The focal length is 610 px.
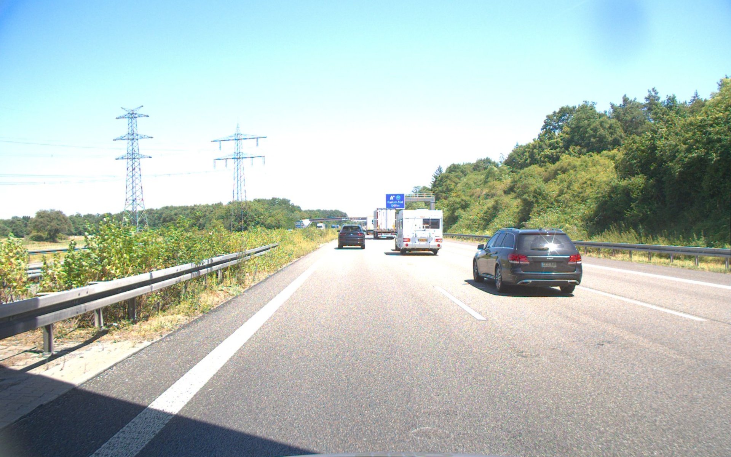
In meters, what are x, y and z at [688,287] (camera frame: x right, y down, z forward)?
(7.99, 1.51, 15.50)

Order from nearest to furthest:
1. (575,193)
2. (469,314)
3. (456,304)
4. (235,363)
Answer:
(235,363) < (469,314) < (456,304) < (575,193)

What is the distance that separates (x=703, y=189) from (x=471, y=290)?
914 inches

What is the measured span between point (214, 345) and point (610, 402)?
487 cm

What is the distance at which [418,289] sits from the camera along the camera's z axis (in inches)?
601

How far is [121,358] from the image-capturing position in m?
7.09

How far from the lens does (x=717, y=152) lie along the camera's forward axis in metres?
29.1

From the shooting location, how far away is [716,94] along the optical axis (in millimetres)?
33924

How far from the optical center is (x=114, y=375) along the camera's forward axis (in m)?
6.43

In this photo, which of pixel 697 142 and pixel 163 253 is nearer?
pixel 163 253

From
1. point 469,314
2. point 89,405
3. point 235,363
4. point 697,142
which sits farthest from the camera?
point 697,142

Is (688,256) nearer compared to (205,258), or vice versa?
(205,258)

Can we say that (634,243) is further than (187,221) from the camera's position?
Yes

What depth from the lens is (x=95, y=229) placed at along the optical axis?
9.47 meters

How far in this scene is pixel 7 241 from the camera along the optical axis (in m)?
9.94

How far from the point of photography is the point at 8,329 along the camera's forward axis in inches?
223

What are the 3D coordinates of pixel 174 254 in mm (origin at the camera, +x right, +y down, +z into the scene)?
(-3823, 558, 11912)

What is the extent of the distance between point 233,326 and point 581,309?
6471mm

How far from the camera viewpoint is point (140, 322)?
9693mm

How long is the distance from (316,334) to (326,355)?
149 cm

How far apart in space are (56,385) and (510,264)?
10024 mm

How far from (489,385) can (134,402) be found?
10.8 feet

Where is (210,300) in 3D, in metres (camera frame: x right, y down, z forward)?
(-3.29, 1.47, 12.56)
